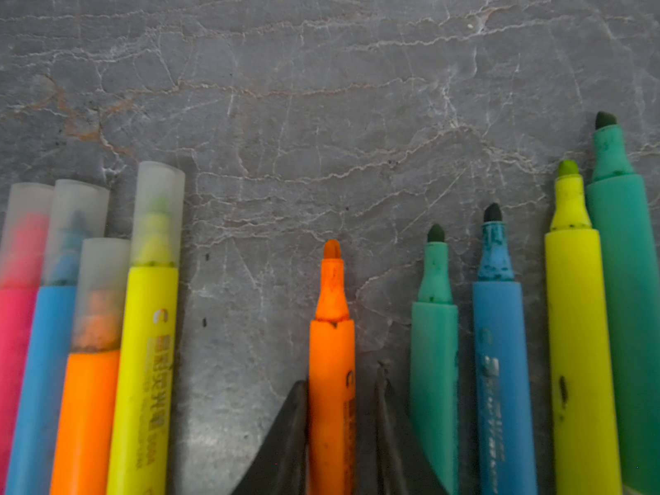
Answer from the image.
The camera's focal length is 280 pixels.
Which sits further from the lens, the spot at pixel (403,112) or the uncapped orange pen at (331,300)?
spot at pixel (403,112)
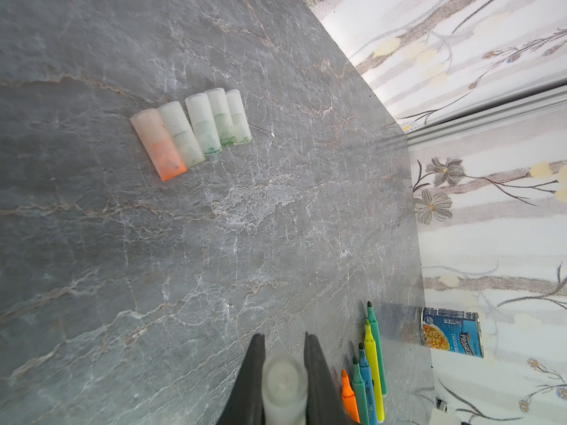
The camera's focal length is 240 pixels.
Which sits further from the lens, the spot at pixel (418,297) or the spot at pixel (242,277)?
spot at pixel (418,297)
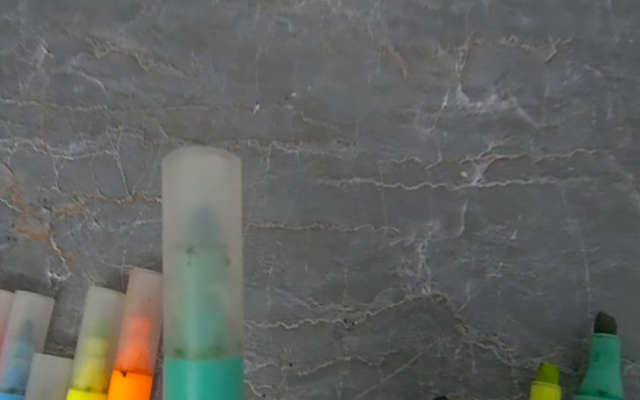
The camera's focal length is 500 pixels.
Which sits further from the lens, the spot at pixel (613,324) or the grey veined tabletop at (475,57)?
grey veined tabletop at (475,57)
